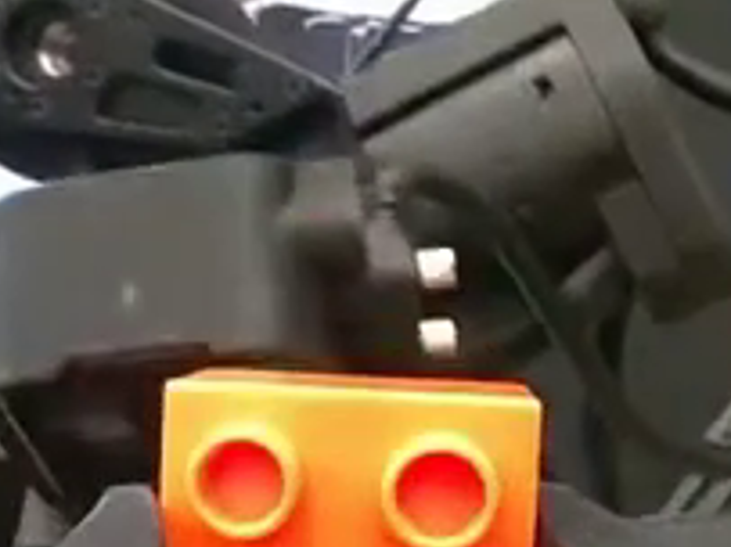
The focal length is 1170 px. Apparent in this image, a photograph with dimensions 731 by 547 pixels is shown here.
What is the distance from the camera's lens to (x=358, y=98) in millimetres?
254

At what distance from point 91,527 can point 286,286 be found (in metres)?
0.069

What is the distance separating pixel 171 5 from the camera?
0.789ft

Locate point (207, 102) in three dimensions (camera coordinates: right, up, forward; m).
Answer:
(-0.033, 0.034, 0.237)

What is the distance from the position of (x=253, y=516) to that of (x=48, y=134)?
170mm

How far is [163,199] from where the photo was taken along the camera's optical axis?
163mm

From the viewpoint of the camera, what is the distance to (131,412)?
0.541ft

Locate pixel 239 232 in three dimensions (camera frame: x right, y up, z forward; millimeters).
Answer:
(-18, 5, 158)

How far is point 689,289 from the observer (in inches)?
9.59

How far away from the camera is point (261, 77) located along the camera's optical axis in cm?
23.5

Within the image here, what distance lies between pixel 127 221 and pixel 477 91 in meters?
0.100

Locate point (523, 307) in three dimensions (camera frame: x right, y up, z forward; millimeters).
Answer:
(31, -7, 243)

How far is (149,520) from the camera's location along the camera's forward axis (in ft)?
0.313

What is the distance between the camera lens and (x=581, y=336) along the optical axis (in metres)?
0.245

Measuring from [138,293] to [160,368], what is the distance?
0.011m

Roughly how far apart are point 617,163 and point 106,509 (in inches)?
6.23

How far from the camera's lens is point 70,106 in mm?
241
